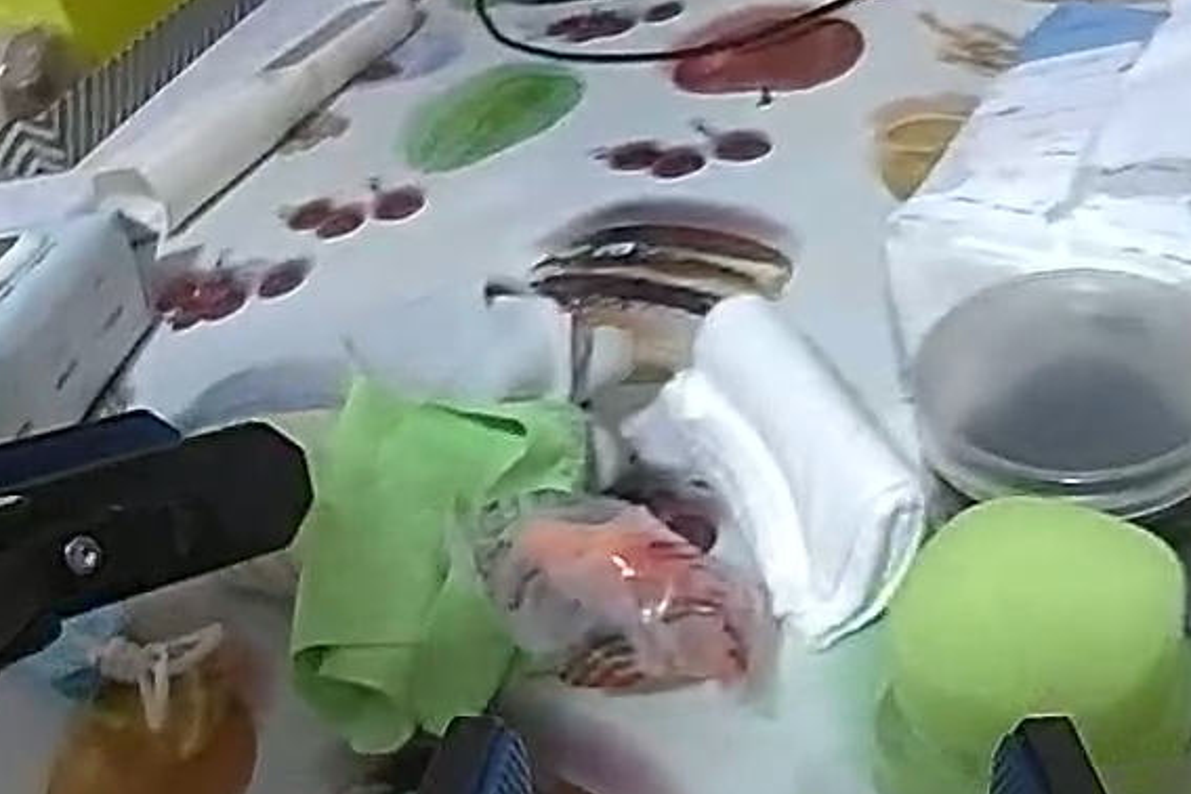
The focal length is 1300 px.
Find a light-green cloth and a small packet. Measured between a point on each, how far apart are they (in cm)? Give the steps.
Light-green cloth: pixel (400, 645), depth ~ 27.9 cm
Small packet: pixel (599, 589), depth ~ 26.3 cm
Gap across the image ~ 5.0 cm
Depth gap = 27.9 - 26.3 = 1.6 cm
Total distance = sqrt(gap across the image**2 + depth gap**2) = sqrt(5.0**2 + 1.6**2) = 5.2 cm
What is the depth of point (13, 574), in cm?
13.9
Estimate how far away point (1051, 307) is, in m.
0.272
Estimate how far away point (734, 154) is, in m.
0.479
